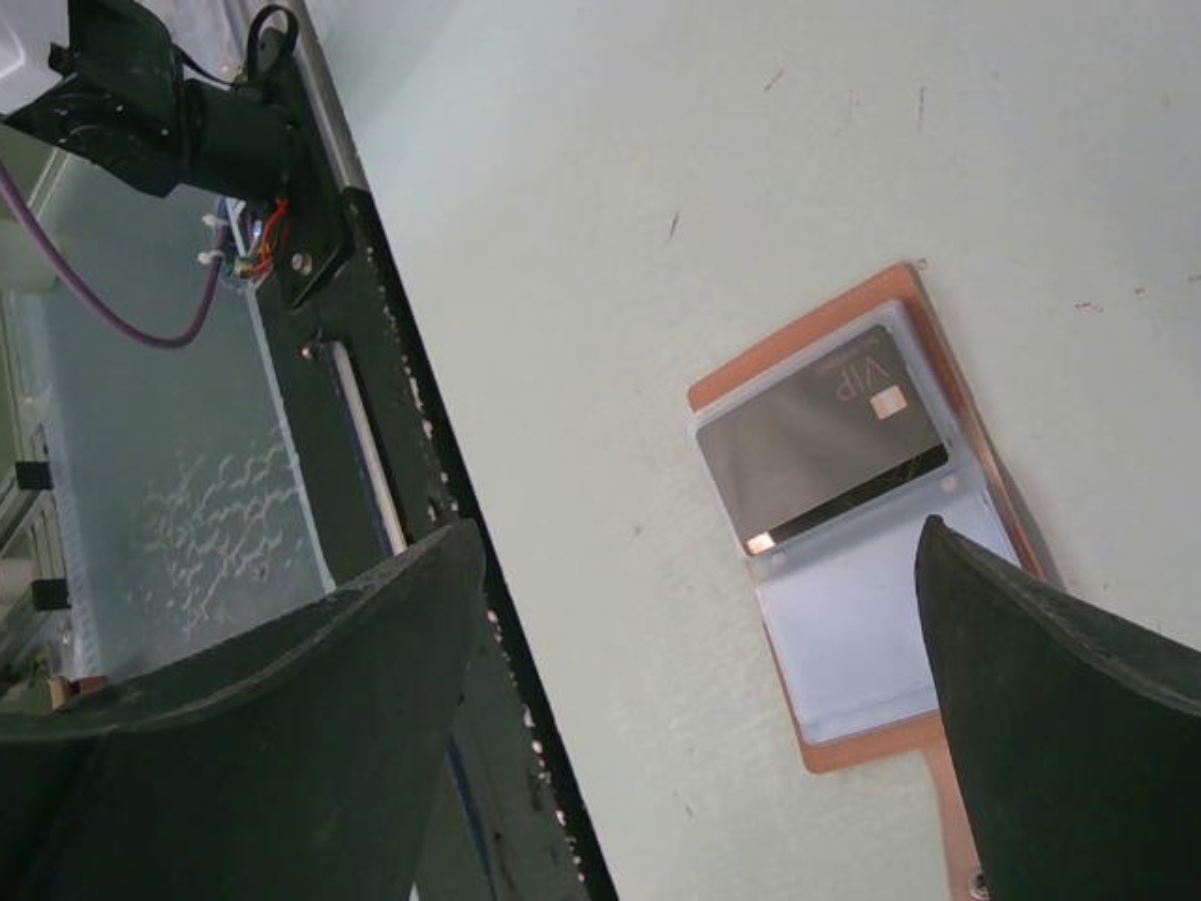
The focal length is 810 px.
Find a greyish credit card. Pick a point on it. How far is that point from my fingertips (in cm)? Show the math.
Where the fingertips would meet: at (696, 542), depth ≈ 14.9 cm
Greyish credit card: at (828, 440), depth ≈ 29.0 cm
Forward = object depth − fingertip depth = 29.0 − 14.9 = 14.1 cm
Right of the fingertips ≈ 4.6 cm
Down from the fingertips ≈ -2.1 cm
Distance = √(forward² + right² + down²) = √(14.1² + 4.6² + (-2.1)²) = 15.0 cm
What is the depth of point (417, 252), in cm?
45.7
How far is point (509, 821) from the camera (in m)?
0.390
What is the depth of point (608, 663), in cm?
36.2
